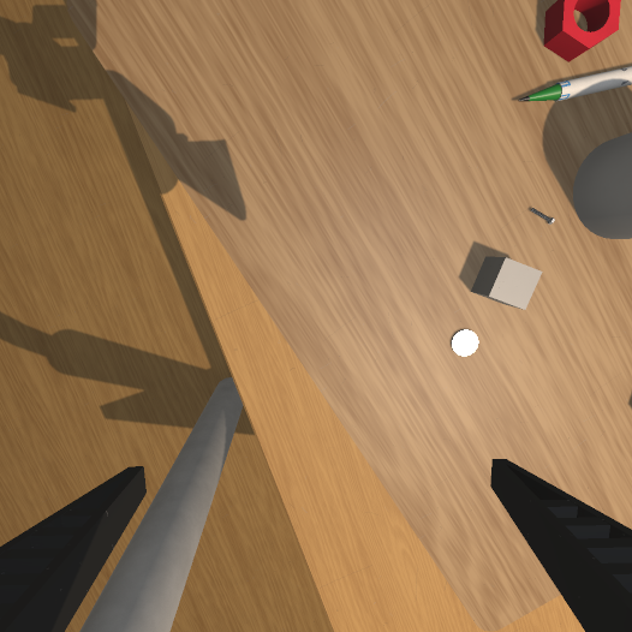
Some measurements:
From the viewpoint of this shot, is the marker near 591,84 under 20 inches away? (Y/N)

Y.

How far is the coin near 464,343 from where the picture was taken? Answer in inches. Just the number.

12.3

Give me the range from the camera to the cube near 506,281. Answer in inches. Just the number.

10.9

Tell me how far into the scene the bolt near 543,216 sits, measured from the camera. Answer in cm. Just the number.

29.6

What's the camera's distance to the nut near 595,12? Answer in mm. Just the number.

268

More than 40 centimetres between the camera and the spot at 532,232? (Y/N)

N.

